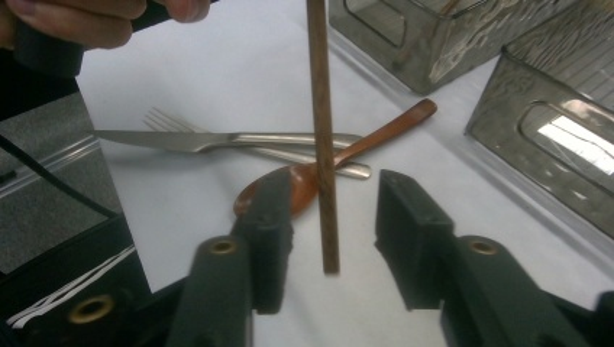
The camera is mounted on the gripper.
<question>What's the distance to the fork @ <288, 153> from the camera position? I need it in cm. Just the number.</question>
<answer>25.5</answer>
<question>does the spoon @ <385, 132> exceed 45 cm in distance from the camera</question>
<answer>Nope.</answer>
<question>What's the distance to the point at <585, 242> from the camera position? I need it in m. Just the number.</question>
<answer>0.201</answer>
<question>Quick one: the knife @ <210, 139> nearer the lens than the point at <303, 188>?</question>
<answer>Nope.</answer>
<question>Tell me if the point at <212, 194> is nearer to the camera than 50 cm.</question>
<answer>Yep.</answer>
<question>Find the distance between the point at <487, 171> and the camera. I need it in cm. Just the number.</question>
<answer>23.6</answer>
